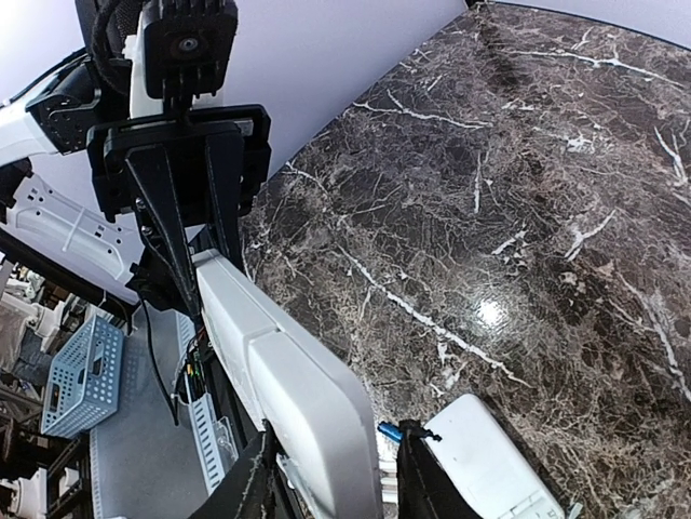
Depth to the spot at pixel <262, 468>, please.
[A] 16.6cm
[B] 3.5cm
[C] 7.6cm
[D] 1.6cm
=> C
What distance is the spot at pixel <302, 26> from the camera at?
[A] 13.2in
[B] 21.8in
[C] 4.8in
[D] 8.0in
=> B
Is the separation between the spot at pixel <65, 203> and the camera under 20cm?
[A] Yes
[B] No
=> B
